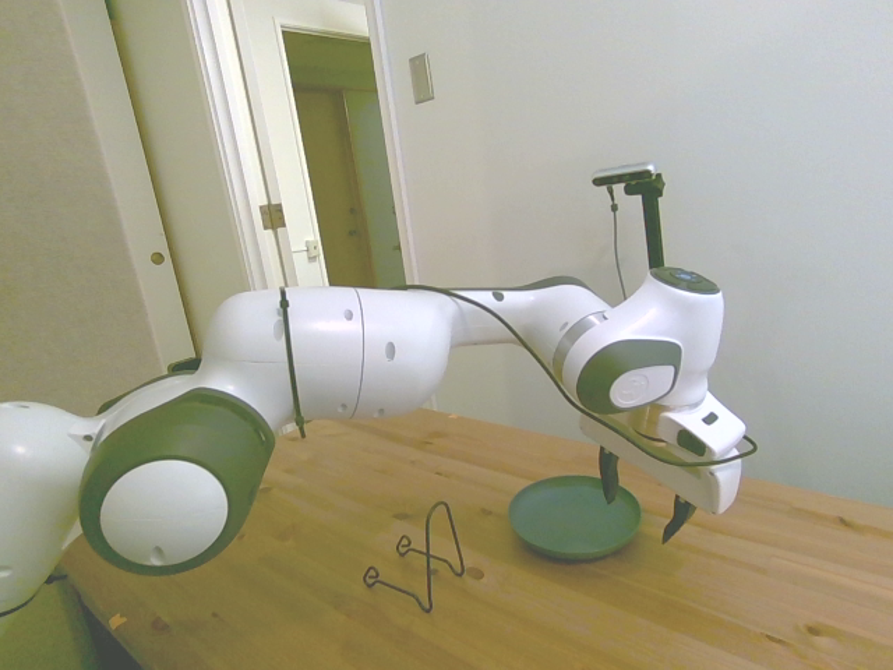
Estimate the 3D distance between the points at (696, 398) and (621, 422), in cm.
11.0
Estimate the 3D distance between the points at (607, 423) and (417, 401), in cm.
32.8
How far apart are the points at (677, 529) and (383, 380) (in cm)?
44.6
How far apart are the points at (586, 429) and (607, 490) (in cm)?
9.2
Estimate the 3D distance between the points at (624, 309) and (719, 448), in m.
0.172
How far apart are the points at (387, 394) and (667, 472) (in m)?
0.376
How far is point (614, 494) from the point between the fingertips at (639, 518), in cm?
4.1
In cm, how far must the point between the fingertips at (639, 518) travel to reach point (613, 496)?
4.1
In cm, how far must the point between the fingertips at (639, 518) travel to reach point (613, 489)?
4.8
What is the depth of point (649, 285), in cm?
52.6
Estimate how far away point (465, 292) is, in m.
0.551
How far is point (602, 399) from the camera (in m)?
0.509
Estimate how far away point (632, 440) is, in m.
0.646
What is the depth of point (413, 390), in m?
0.423
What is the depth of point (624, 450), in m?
0.662
